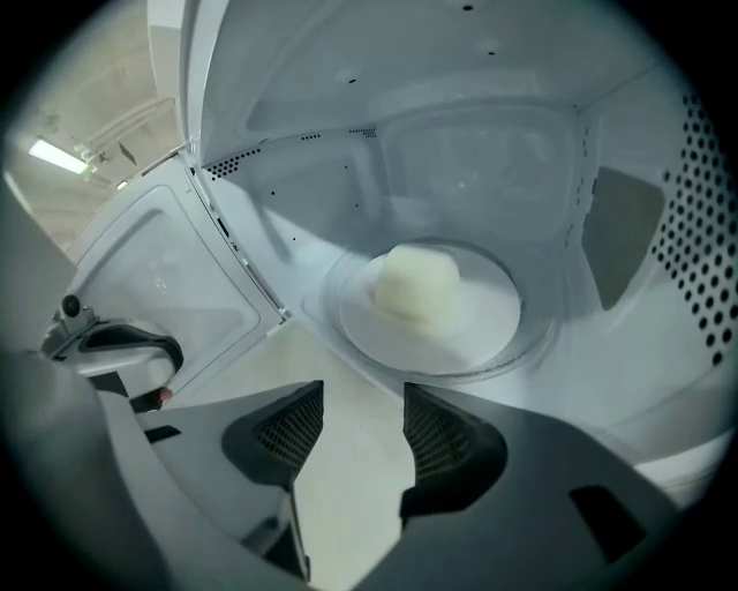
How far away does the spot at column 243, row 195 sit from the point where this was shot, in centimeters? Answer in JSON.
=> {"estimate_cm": 14}
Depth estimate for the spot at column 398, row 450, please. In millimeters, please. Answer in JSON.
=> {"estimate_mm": 111}
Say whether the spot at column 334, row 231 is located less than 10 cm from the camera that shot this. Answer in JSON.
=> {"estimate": false}
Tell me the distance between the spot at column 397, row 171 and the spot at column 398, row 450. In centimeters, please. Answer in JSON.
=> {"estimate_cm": 36}
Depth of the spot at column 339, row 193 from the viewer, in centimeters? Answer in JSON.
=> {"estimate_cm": 23}
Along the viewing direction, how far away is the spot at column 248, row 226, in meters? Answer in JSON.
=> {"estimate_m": 0.15}
